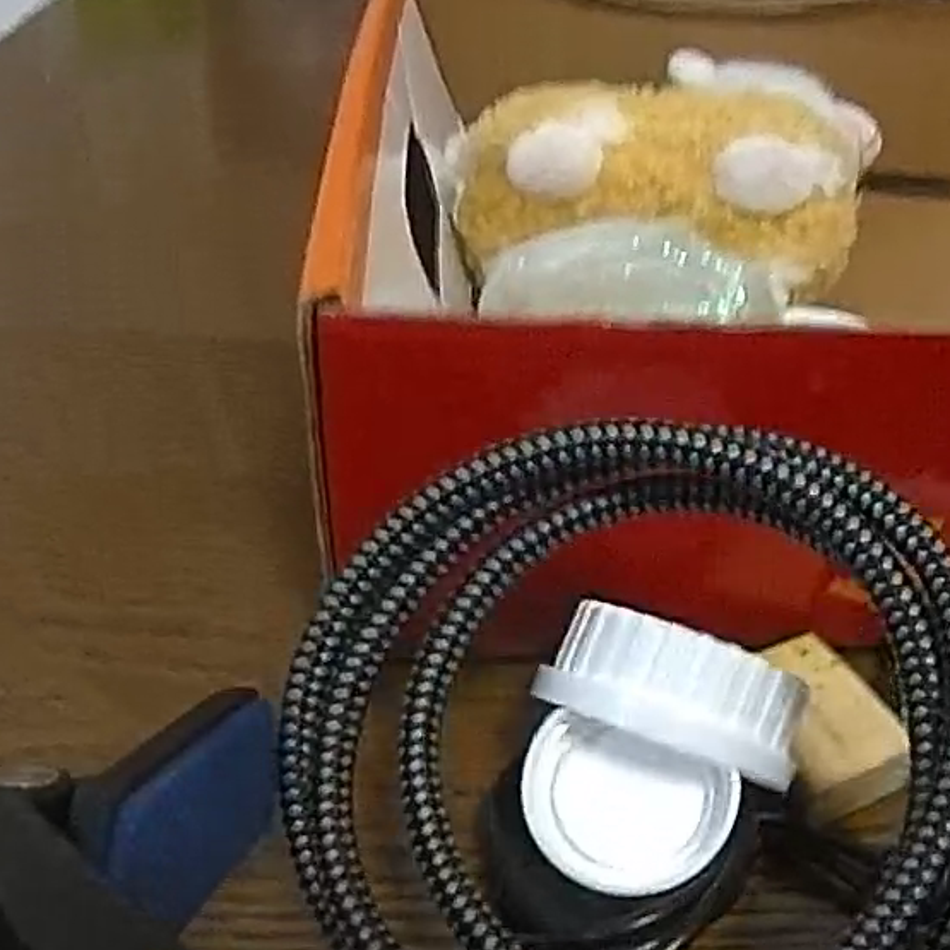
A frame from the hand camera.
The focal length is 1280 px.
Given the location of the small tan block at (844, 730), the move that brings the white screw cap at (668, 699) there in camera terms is 3.0 centimeters to the right, 1.3 centimeters down and 2.9 centimeters forward.
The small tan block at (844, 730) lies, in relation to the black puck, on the right side of it in the image.
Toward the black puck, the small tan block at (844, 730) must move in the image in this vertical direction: down.
